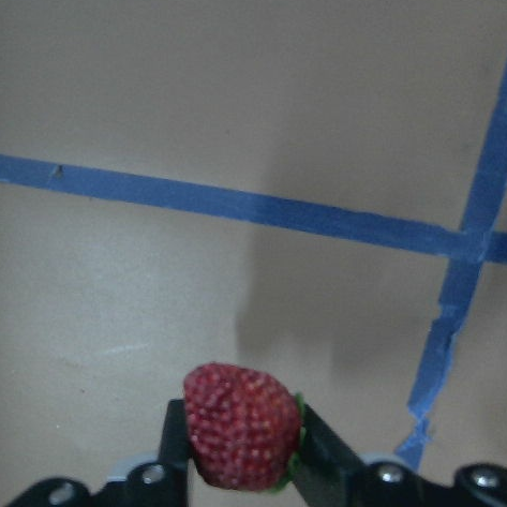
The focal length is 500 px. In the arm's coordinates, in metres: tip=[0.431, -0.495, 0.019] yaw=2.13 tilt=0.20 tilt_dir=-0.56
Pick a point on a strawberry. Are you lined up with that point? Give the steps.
Strawberry: pixel (243, 421)
Where the gripper would land: (242, 430)
Gap right in the image: about 0.003 m
Gap up in the image: about 0.020 m
Image right, in the arm's axes = (cos(yaw), sin(yaw)) = (cos(2.13), sin(2.13)) = (-0.531, 0.848)
Image up, in the arm's axes = (-sin(yaw), cos(yaw)) = (-0.848, -0.531)
Move = gap right * image right + gap up * image up = 0.003 * (-0.531, 0.848) + 0.020 * (-0.848, -0.531) = (-0.019, -0.008) m
New position = tip + move = (0.431, -0.495) + (-0.019, -0.008) = (0.412, -0.503) m
Length of the move = sqrt((-0.019)^2 + (-0.008)^2) = 0.021 m
Lined up (within 0.02 m)? 0.021 >= 0.02, so no
